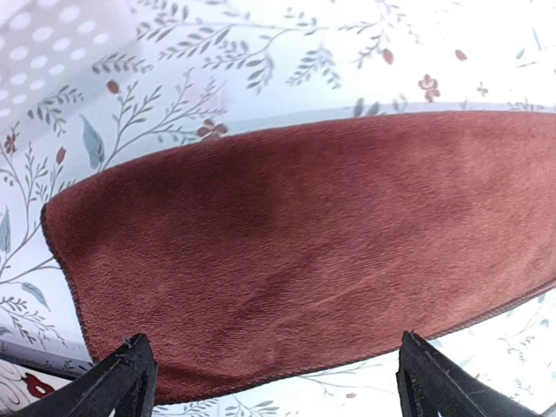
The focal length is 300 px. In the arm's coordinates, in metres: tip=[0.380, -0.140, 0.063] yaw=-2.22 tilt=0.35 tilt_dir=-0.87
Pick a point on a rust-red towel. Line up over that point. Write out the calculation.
Rust-red towel: at (273, 254)
Where the gripper would land: (268, 294)
Error right in the picture ≈ 0.004 m
Error up in the picture ≈ 0.022 m
Picture right, in the arm's axes = (cos(yaw), sin(yaw)) = (cos(-2.22), sin(-2.22)) = (-0.605, -0.797)
Picture up, in the arm's axes = (-sin(yaw), cos(yaw)) = (0.797, -0.605)
Move = error right × picture right + error up × picture up = 0.004 × (-0.605, -0.797) + 0.022 × (0.797, -0.605) = (0.015, -0.016) m
Target = tip + move = (0.380, -0.140) + (0.015, -0.016) = (0.395, -0.156) m
Distance to move = √(0.015² + (-0.016)²) = 0.022 m
Lined up to begin with (within 0.02 m)? 0.022 ≥ 0.02, so no
